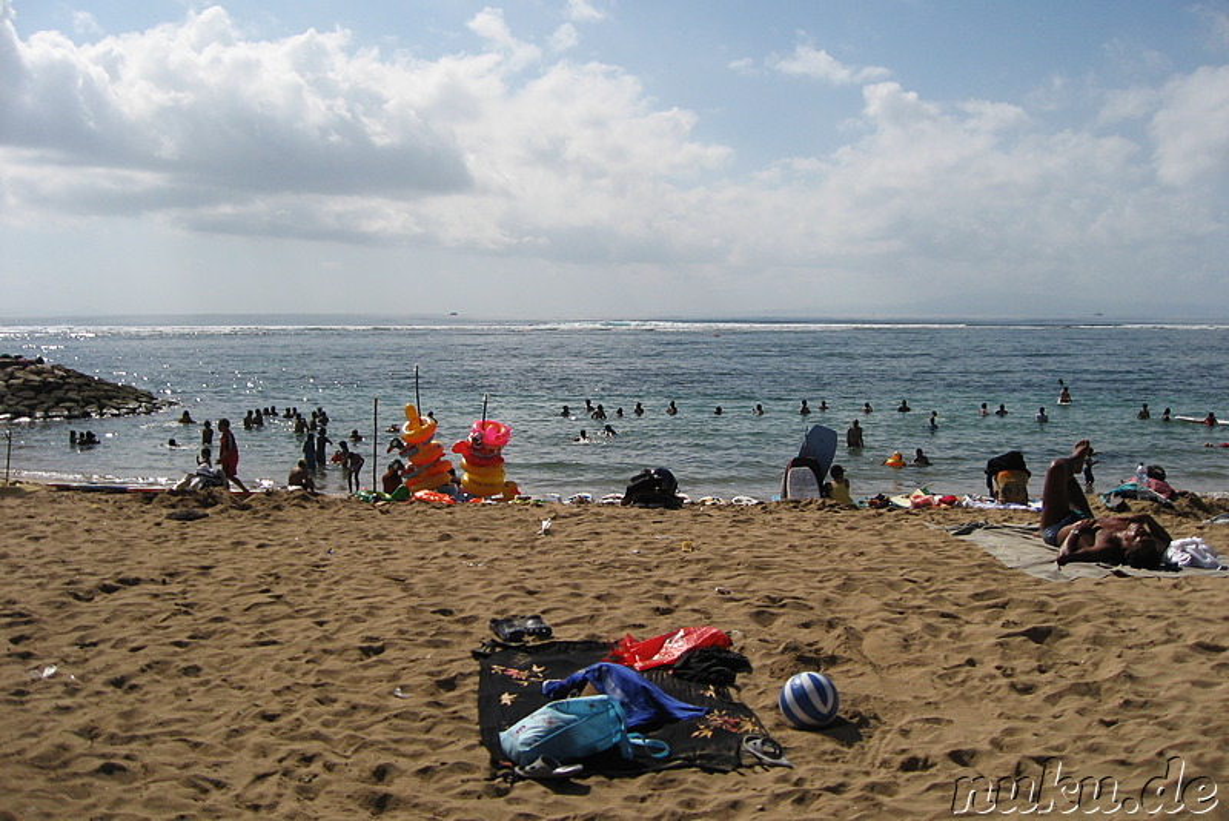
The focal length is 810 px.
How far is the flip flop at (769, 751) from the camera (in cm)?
494.1
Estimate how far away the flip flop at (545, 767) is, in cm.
471.5
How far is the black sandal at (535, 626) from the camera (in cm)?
672.3
